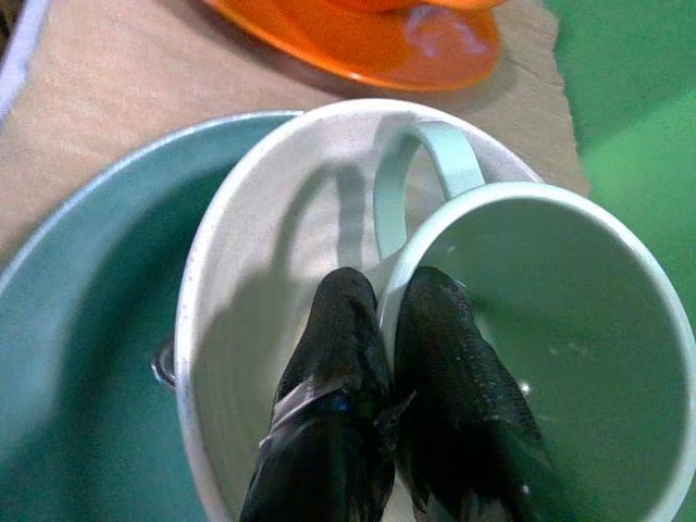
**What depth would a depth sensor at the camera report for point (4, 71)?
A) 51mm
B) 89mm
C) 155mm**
C

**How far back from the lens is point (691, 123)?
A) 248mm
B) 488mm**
A

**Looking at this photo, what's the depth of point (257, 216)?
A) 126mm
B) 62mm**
A

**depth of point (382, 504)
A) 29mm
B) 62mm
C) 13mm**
B

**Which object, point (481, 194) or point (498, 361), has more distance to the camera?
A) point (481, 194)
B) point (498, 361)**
A

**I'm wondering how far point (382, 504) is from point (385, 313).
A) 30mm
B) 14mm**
A

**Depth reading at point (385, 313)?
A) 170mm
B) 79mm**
B

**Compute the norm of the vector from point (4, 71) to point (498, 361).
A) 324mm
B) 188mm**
B

